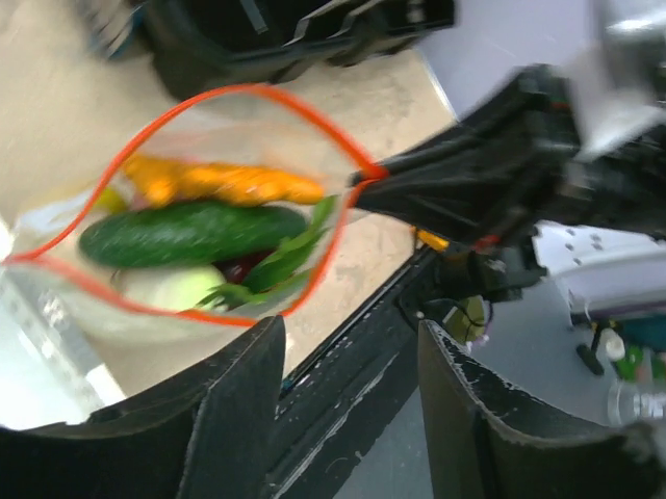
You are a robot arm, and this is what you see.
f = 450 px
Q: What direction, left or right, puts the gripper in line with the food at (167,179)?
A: left
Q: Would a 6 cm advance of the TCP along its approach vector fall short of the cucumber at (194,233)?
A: Yes.
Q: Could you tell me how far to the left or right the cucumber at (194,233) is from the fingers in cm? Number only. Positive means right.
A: -10.0
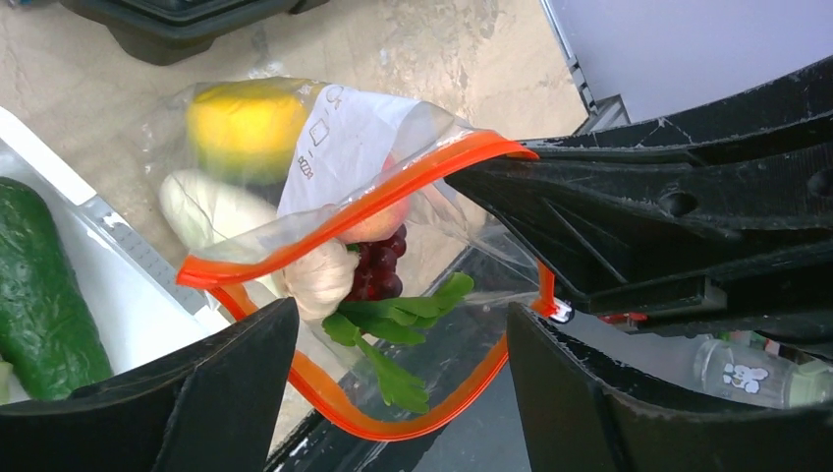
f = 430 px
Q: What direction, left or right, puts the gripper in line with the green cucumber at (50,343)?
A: left
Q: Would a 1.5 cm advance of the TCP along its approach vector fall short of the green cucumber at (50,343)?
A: Yes.
